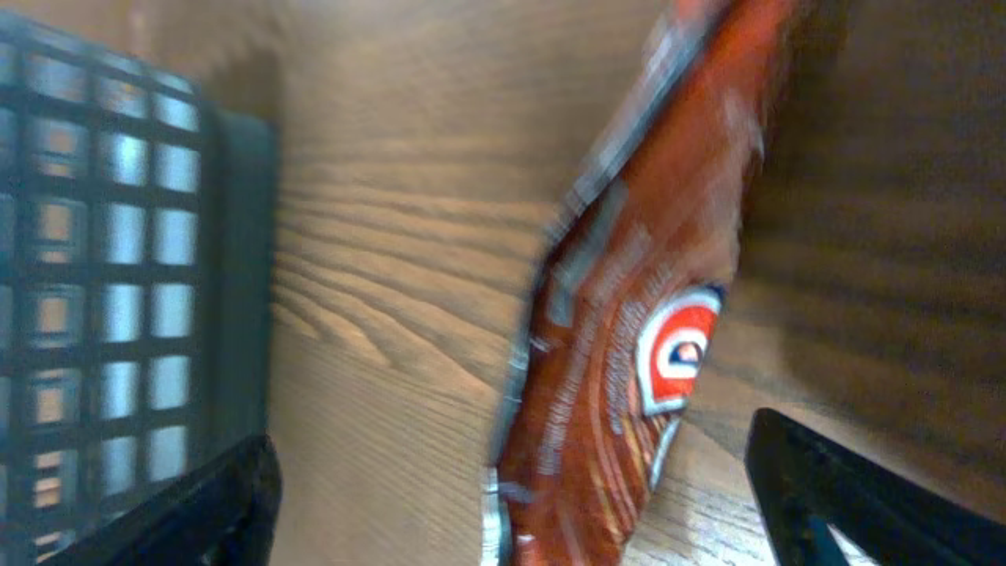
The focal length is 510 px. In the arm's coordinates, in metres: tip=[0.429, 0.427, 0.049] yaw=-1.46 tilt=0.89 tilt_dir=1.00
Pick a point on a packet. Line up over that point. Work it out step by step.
Packet: at (613, 343)
Spot straight below the gripper: (560, 450)
Error right in the picture ≈ 0.006 m
Error up in the picture ≈ 0.023 m
Picture right, in the arm's axes = (cos(yaw), sin(yaw)) = (cos(-1.46), sin(-1.46)) = (0.111, -0.994)
Picture up, in the arm's axes = (-sin(yaw), cos(yaw)) = (0.994, 0.111)
Move = error right × picture right + error up × picture up = 0.006 × (0.111, -0.994) + 0.023 × (0.994, 0.111) = (0.024, -0.003) m
New position = tip + move = (0.429, 0.427) + (0.024, -0.003) = (0.453, 0.424) m
Distance to move = √(0.024² + (-0.003)²) = 0.024 m
Already lined up (within 0.02 m)? 0.024 ≥ 0.02, so no
